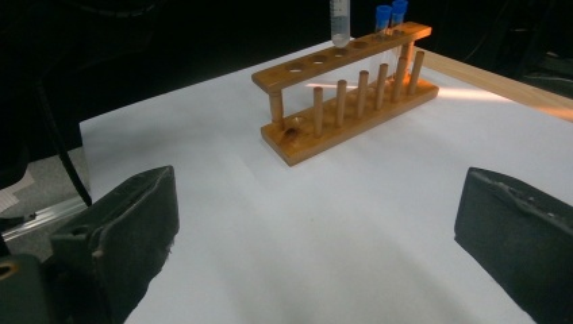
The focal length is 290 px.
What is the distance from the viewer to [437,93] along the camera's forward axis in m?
0.393

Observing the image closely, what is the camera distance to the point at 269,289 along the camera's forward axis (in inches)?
8.72

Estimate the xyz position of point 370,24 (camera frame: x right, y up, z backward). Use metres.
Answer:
(0.411, 0.661, -1.414)

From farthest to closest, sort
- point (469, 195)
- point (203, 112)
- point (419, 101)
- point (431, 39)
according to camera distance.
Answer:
point (431, 39), point (203, 112), point (419, 101), point (469, 195)

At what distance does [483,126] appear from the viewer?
34.5 centimetres

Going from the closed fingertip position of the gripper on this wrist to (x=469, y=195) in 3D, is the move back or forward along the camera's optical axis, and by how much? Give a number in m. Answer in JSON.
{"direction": "back", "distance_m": 0.031}

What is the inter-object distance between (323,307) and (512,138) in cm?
28.5

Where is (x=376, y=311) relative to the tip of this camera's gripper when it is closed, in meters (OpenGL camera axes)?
(0.054, -0.098, -0.091)

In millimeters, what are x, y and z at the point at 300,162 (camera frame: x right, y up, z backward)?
(16, -1, -323)

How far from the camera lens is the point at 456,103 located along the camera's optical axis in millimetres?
386

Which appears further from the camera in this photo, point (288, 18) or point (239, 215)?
point (288, 18)

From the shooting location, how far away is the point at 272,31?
107.7cm

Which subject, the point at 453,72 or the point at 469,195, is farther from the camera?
the point at 453,72

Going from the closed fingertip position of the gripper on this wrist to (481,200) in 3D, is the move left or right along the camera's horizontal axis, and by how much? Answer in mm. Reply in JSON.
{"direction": "right", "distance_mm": 43}

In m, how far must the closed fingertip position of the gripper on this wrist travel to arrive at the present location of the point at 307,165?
0.208

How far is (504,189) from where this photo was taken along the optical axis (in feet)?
0.237

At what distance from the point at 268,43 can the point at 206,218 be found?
37.58 inches

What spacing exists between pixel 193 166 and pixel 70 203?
115.0cm

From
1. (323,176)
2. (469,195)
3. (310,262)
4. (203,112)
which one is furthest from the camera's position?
(203,112)

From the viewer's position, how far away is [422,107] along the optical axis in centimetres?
38.3

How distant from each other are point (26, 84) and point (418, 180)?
38.6cm

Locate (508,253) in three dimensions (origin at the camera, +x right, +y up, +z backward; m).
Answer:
(0.055, -0.022, -0.071)

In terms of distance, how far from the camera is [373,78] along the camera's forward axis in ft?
1.328

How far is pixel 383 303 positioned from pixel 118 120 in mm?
411

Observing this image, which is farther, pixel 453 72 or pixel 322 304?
pixel 453 72

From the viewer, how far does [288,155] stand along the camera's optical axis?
12.36 inches

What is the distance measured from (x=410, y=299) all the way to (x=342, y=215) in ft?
0.279
